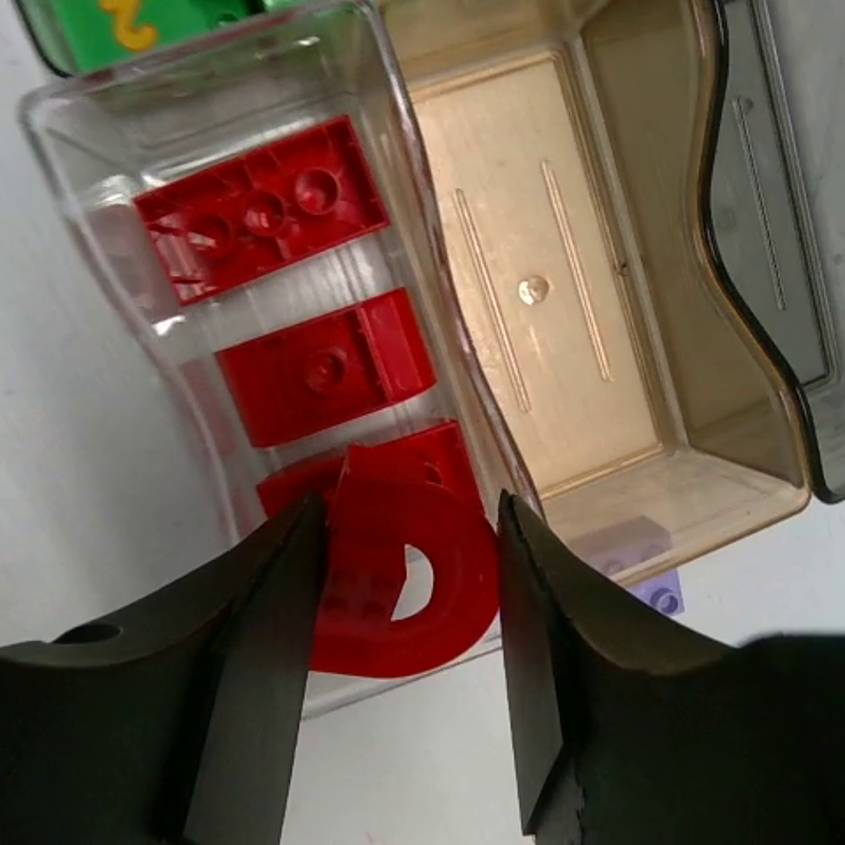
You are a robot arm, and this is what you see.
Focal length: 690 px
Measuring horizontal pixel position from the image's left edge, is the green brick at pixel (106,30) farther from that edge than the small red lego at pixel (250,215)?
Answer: No.
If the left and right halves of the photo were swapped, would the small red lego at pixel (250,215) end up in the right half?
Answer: Yes.
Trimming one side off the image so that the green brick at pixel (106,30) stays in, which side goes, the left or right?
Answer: Right.
